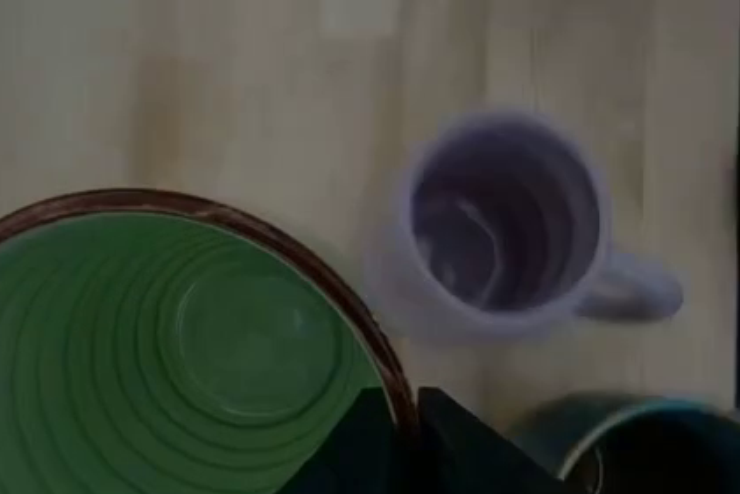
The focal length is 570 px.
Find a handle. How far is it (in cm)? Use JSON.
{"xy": [637, 292], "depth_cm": 22.6}
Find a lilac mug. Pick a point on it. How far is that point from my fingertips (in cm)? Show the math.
Where the fingertips would meet: at (409, 421), depth ≈ 11.0 cm
Lilac mug: at (496, 262), depth ≈ 29.6 cm
Forward = object depth − fingertip depth = 29.6 − 11.0 = 18.6 cm
Right of the fingertips ≈ 6.2 cm
Down from the fingertips ≈ -5.0 cm
Straight-line distance = √(forward² + right² + down²) = √(18.6² + 6.2² + (-5.0)²) = 20.2 cm
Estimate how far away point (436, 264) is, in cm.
29.9
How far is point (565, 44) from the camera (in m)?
0.321
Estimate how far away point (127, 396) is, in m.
0.139
